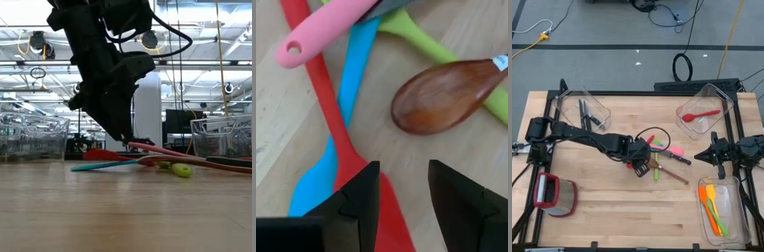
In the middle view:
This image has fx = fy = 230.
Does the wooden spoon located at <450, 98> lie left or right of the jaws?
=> right
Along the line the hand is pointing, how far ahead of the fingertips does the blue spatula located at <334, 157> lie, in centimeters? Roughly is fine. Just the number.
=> 3
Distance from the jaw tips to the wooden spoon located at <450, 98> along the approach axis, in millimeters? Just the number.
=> 39
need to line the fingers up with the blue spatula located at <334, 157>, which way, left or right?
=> left
